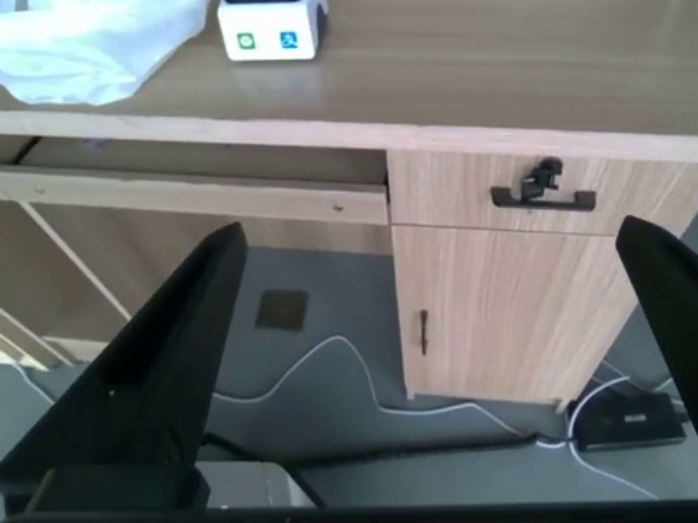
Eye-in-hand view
depth from camera for the spot at 74,157
[cm] Answer in a sentence.
Answer:
The camera is 61.9 centimetres from the spot at 74,157.
If I'm looking through this camera, how far away is the spot at 463,337 (cm)? Answer in a sentence.
Answer:
It's about 72.1 centimetres away.
Does the spot at 87,339 appear closer to the camera than the spot at 610,54 in this picture? Yes or no?
Answer:
No
Please give distance of the spot at 463,337 from the spot at 514,170. [cm] Answer in a sentence.
Answer:
I get 33.9 centimetres.
What's the z-distance of the spot at 608,424 from the camera (cm)? Tell me briefly.
Answer:
91.3 centimetres or so.
How far from the camera would you say the spot at 143,111 is (cm)? Tell me briefly.
Answer:
Looks like 49.2 centimetres.
Tell me the distance from the viewpoint to the spot at 514,170. [cm] Answer in a sentence.
Answer:
The camera is 45.3 centimetres from the spot at 514,170.
